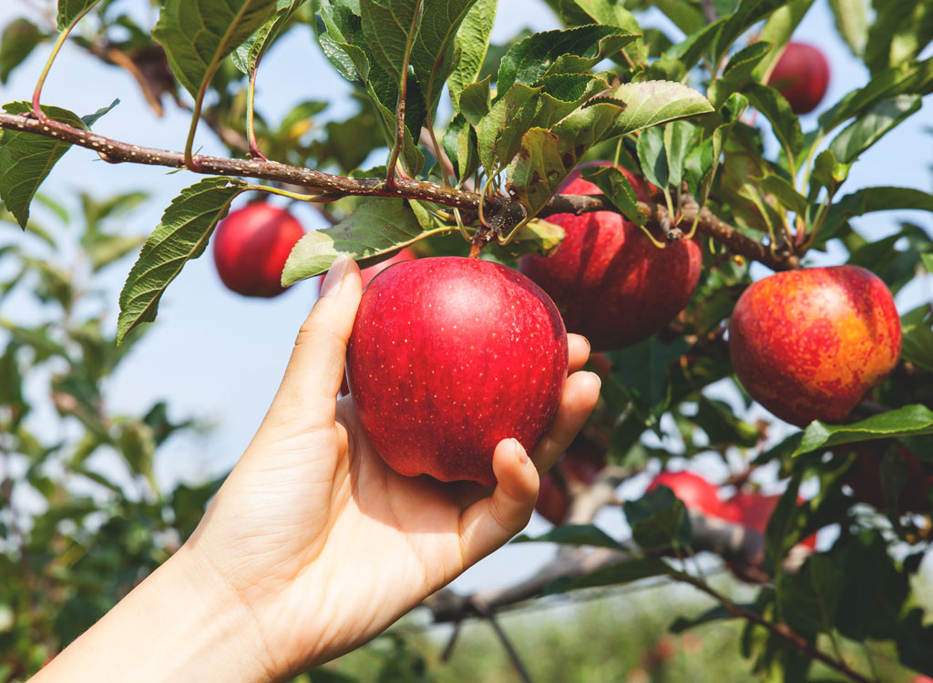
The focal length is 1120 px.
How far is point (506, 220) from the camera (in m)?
0.422
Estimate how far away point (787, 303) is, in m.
0.459
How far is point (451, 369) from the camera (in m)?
0.389
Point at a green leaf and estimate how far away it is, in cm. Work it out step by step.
Position in the image: (591, 129)
Edges: (507, 182), (687, 86)
Apparent size = sqrt((687 - 507)**2 + (182 - 86)**2) = 204 px
Real size ~ 7.0 cm
Distance from the camera = focal length * real size / apparent size = 1120 * 7.0 / 204 = 38.4 cm
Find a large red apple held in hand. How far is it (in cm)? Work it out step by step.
Position in the image: (455, 365)
Edges: (396, 471), (507, 268)
Apparent size = sqrt((507 - 396)**2 + (471 - 268)**2) = 231 px
Real size ~ 8.2 cm
Distance from the camera = focal length * real size / apparent size = 1120 * 8.2 / 231 = 39.8 cm
